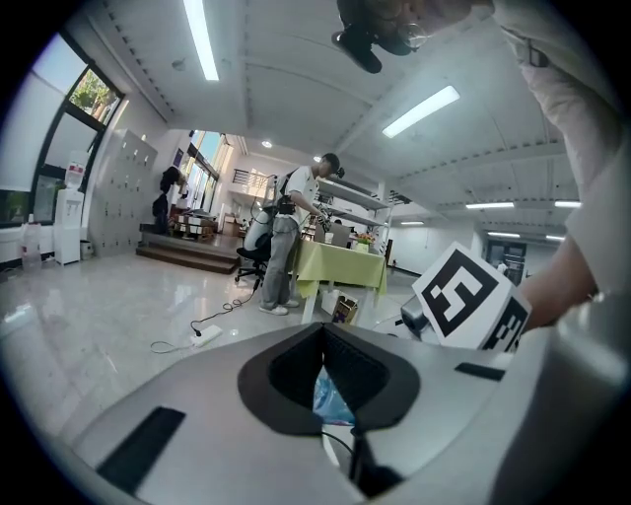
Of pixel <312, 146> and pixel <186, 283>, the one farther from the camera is pixel <312, 146>.
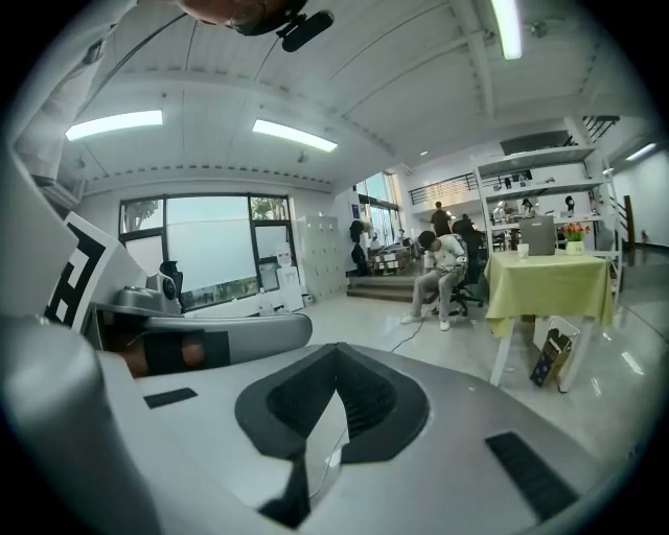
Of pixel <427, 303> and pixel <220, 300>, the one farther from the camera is pixel <220, 300>.
